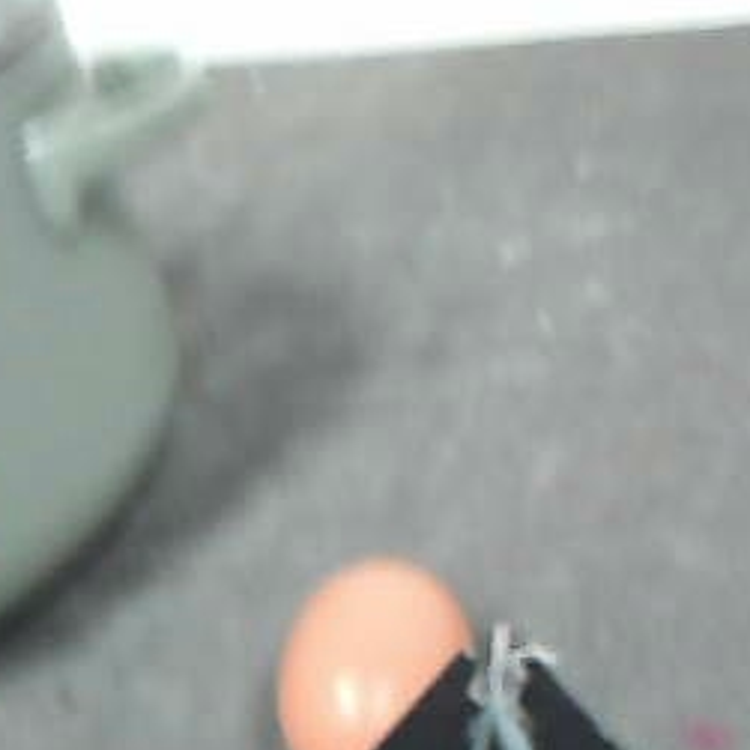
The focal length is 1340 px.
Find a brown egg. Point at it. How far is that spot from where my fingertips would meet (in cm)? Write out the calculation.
Where the fingertips would meet: pixel (507, 682), depth ≈ 13.4 cm
Brown egg: pixel (380, 623), depth ≈ 29.1 cm
Forward = object depth - fingertip depth = 29.1 - 13.4 = 15.7 cm
Right of the fingertips ≈ -2.7 cm
Down from the fingertips ≈ 1.7 cm
Total distance = sqrt(forward^2 + right^2 + down^2) = sqrt(15.7^2 + (-2.7)^2 + 1.7^2) = 16.0 cm
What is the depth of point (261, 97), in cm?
72.7
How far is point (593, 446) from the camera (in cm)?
40.2
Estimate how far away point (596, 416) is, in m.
0.415
